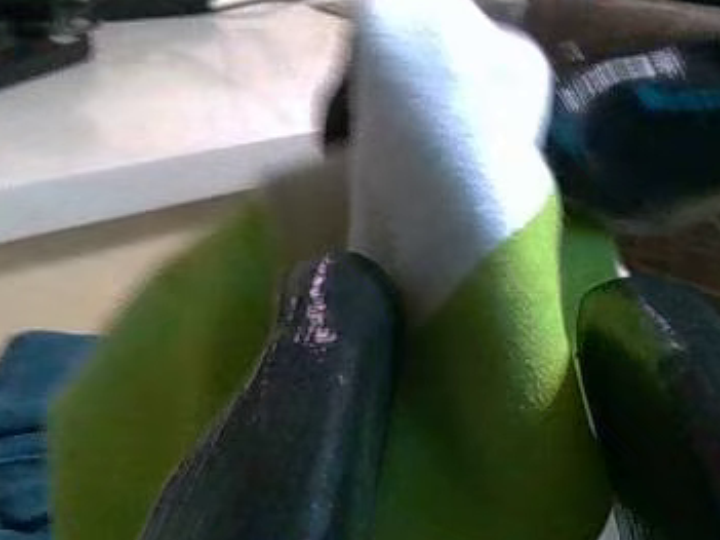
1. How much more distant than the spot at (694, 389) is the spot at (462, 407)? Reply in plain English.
The difference in camera distance, the spot at (462, 407) minus the spot at (694, 389), is 2.5 cm.
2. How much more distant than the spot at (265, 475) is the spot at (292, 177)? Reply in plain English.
The difference in camera distance, the spot at (292, 177) minus the spot at (265, 475), is 6.2 cm.
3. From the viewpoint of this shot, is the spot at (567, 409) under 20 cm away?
yes
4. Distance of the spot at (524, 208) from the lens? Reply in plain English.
The scene depth at the spot at (524, 208) is 9.4 cm.
